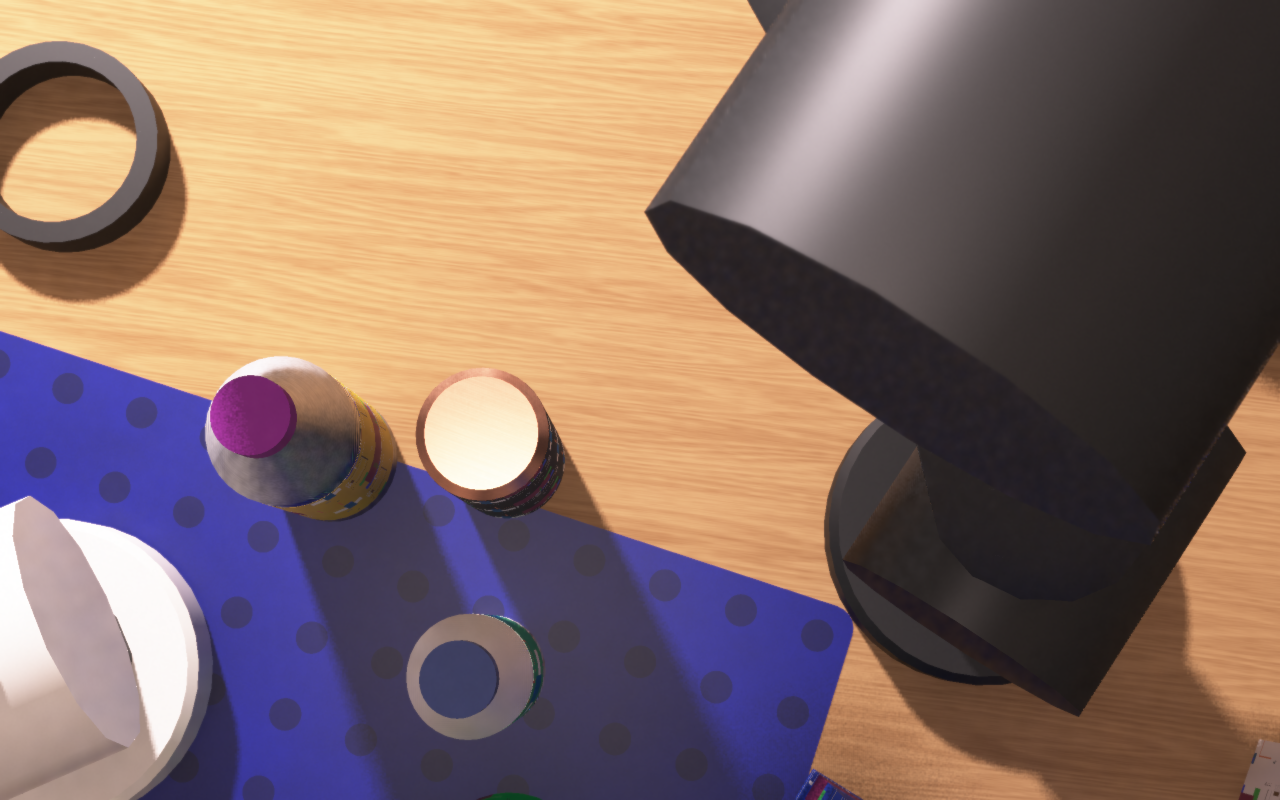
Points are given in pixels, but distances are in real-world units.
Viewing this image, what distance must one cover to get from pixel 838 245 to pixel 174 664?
2.035 ft

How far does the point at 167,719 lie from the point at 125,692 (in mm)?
97

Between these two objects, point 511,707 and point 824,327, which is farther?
point 511,707

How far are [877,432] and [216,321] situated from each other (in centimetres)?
31.2

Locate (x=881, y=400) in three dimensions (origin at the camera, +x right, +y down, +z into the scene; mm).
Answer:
(46, 0, 362)

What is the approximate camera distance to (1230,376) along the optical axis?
305 mm

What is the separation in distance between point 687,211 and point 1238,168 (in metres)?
0.086

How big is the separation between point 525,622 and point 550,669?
2.4cm

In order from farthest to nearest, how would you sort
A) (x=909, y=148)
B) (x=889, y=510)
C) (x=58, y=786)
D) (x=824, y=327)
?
(x=58, y=786), (x=889, y=510), (x=824, y=327), (x=909, y=148)

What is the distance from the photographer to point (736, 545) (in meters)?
0.882

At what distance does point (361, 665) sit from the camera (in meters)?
0.878

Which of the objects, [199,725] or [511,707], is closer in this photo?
[511,707]

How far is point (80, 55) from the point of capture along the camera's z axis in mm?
889

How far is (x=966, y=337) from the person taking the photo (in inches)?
11.10

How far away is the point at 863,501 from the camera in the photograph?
84.9 cm

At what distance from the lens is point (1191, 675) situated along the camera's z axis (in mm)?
873

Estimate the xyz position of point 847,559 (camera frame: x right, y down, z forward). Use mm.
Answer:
(77, 59, 713)

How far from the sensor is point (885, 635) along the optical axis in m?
0.842

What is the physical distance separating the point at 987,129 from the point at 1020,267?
0.070ft

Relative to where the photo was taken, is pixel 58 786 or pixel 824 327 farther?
pixel 58 786

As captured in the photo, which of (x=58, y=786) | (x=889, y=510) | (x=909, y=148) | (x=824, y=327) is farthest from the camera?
(x=58, y=786)

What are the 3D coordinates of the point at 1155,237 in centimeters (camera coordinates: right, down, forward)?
(7.7, -2.4, 28.7)

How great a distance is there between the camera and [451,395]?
2.483 ft
